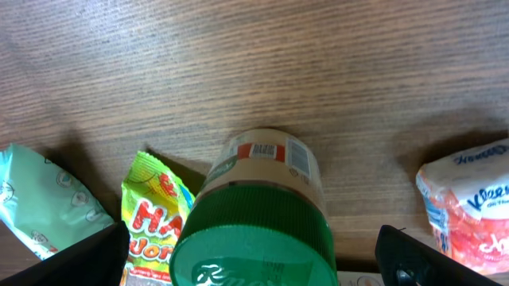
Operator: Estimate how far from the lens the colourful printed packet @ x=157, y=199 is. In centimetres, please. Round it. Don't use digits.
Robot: Eighteen centimetres.
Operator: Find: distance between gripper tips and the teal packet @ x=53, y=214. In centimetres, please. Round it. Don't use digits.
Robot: Fifteen centimetres.
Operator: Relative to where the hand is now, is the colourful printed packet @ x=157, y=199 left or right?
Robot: Left.
